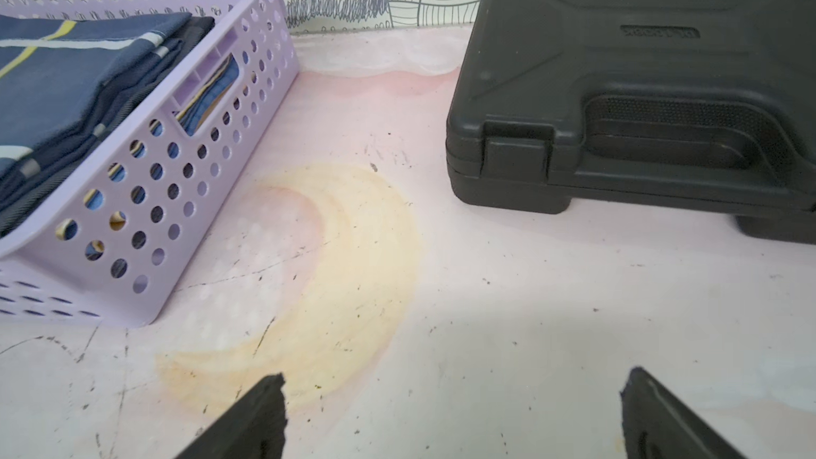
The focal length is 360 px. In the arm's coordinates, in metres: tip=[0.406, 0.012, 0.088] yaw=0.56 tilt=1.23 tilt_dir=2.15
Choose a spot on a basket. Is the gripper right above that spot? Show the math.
Basket: at (83, 265)
Where the gripper would land: (461, 452)
Gap right in the picture ~ -0.158 m
Gap up in the picture ~ 0.052 m
Picture right, in the arm's axes = (cos(yaw), sin(yaw)) = (cos(0.56), sin(0.56)) = (0.847, 0.531)
Picture up, in the arm's axes = (-sin(yaw), cos(yaw)) = (-0.531, 0.847)
Move = gap right * picture right + gap up * picture up = -0.158 * (0.847, 0.531) + 0.052 * (-0.531, 0.847) = (-0.161, -0.040) m
New position = tip + move = (0.406, 0.012) + (-0.161, -0.040) = (0.245, -0.028) m
Length of the move = sqrt((-0.161)**2 + (-0.040)**2) = 0.166 m
Lined up (within 0.02 m)? 0.166 >= 0.02, so no
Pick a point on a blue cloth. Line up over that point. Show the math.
Blue cloth: at (55, 83)
Where the gripper would land: (461, 452)
Gap right in the picture ~ -0.253 m
Gap up in the picture ~ 0.169 m
Picture right, in the arm's axes = (cos(yaw), sin(yaw)) = (cos(0.56), sin(0.56)) = (0.847, 0.531)
Picture up, in the arm's axes = (-sin(yaw), cos(yaw)) = (-0.531, 0.847)
Move = gap right * picture right + gap up * picture up = -0.253 * (0.847, 0.531) + 0.169 * (-0.531, 0.847) = (-0.304, 0.009) m
New position = tip + move = (0.406, 0.012) + (-0.304, 0.009) = (0.102, 0.021) m
Length of the move = sqrt((-0.304)**2 + 0.009**2) = 0.304 m
Lined up already (within 0.02 m)? 0.304 >= 0.02, so no
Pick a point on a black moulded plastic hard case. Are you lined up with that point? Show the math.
Black moulded plastic hard case: at (707, 92)
Where the gripper would land: (461, 452)
Gap right in the picture ~ 0.134 m
Gap up in the picture ~ 0.135 m
Picture right, in the arm's axes = (cos(yaw), sin(yaw)) = (cos(0.56), sin(0.56)) = (0.847, 0.531)
Picture up, in the arm's axes = (-sin(yaw), cos(yaw)) = (-0.531, 0.847)
Move = gap right * picture right + gap up * picture up = 0.134 * (0.847, 0.531) + 0.135 * (-0.531, 0.847) = (0.042, 0.185) m
New position = tip + move = (0.406, 0.012) + (0.042, 0.185) = (0.448, 0.197) m
Length of the move = sqrt(0.042**2 + 0.185**2) = 0.190 m
Lined up (within 0.02 m)? 0.190 >= 0.02, so no
